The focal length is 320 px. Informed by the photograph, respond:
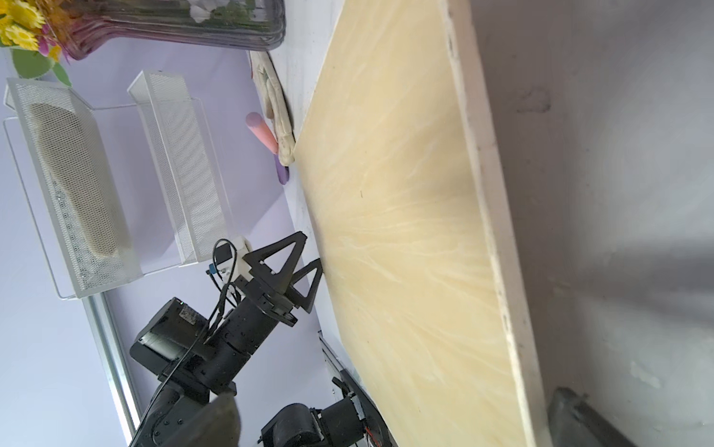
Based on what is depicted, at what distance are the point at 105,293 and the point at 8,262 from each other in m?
0.15

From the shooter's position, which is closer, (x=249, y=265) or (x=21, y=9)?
(x=21, y=9)

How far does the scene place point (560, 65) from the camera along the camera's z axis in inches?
4.02

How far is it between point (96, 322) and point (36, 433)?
198mm

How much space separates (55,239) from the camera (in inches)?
25.74

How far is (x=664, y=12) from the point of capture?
0.07 m

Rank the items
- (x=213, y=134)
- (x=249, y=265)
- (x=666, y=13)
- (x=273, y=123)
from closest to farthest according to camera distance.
1. (x=666, y=13)
2. (x=249, y=265)
3. (x=273, y=123)
4. (x=213, y=134)

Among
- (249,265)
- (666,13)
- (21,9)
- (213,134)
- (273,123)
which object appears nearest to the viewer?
(666,13)

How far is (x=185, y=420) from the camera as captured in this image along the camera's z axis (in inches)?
15.60

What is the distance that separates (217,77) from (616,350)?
85.6 centimetres

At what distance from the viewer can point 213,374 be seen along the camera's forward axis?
0.42 meters

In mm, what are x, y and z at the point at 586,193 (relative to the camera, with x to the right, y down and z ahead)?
(80, -10, 105)

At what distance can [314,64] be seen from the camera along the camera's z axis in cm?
34.1

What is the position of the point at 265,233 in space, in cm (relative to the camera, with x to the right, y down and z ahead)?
(-21.4, 2.2, 79.5)

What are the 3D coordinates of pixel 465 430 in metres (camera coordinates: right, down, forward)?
(0.048, 0.084, 0.136)

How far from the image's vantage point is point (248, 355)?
17.33 inches

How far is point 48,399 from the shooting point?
2.128ft

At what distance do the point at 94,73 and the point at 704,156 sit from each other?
91.5 cm

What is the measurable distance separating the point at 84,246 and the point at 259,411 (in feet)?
1.60

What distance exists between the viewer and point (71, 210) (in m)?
0.56

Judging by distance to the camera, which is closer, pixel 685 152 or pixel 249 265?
pixel 685 152

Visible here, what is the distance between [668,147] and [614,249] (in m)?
0.04

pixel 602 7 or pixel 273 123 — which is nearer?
pixel 602 7
